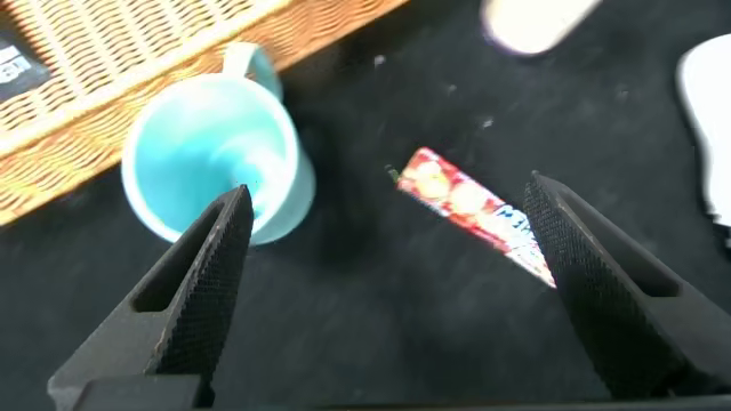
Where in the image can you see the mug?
[211,171]

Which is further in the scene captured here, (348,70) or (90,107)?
(348,70)

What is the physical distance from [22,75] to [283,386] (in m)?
0.281

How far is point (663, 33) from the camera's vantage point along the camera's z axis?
0.268 meters

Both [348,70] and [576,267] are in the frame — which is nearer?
[576,267]

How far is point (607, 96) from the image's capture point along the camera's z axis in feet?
0.863

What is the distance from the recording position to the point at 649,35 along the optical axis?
26.8 cm

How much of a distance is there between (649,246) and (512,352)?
11.9 cm

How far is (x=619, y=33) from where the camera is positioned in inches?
10.59

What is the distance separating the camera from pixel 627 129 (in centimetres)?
26.0

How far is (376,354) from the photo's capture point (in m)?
0.240

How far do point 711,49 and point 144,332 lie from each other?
1.152ft

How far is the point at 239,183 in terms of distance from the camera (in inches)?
10.18

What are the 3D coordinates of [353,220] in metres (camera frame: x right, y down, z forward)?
(-0.003, 0.012, 0.255)

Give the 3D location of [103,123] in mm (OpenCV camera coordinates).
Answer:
(-154, -48, 221)

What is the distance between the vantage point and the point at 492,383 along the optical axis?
23.7cm

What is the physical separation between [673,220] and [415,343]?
0.196 meters

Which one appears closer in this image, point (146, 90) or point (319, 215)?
point (146, 90)
